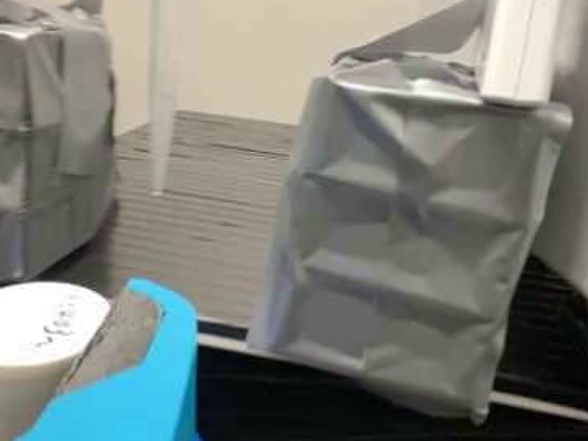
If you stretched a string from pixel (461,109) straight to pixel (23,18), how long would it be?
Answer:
21.5cm.
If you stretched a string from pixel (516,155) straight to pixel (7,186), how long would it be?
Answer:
20.7cm.
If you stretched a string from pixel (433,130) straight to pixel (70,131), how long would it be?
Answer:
17.7cm.
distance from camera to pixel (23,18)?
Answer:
33.2cm.
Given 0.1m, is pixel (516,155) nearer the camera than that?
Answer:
Nope.
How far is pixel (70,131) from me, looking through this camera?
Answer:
32.9cm.
